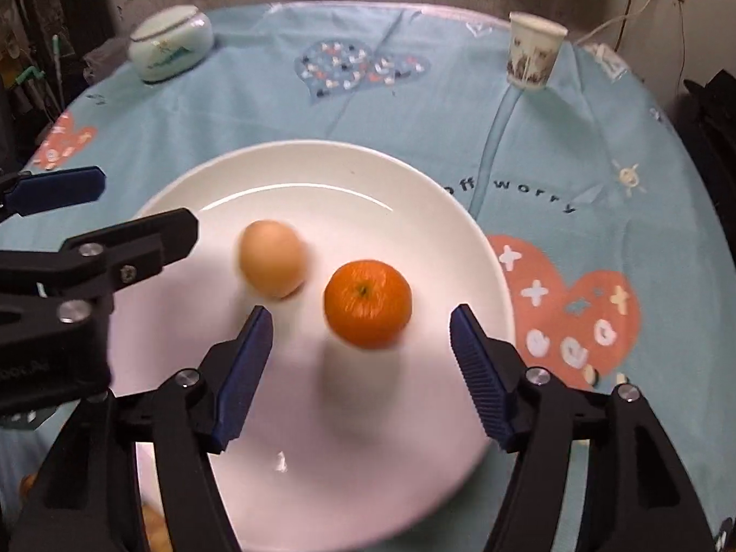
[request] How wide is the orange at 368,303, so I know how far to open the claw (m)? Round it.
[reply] 0.05 metres.
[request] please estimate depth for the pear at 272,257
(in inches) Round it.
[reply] 7 inches.
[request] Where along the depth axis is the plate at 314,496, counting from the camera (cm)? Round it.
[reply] 13 centimetres.
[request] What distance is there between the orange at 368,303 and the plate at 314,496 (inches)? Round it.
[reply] 4 inches.
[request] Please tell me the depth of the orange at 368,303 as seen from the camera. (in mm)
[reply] 156 millimetres.
